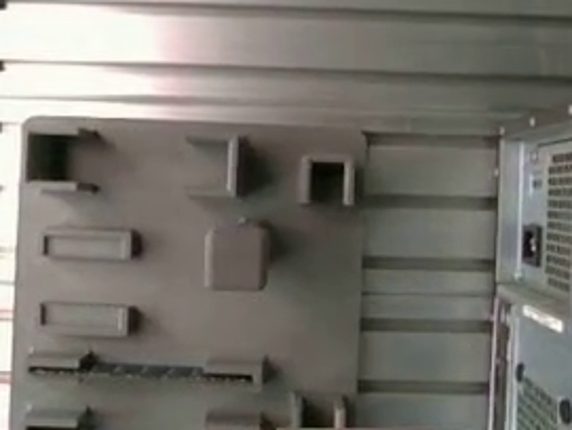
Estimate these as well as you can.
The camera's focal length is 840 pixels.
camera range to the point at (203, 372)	52.1 cm
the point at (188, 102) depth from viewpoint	54.1 cm
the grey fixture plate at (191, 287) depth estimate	53.5 cm
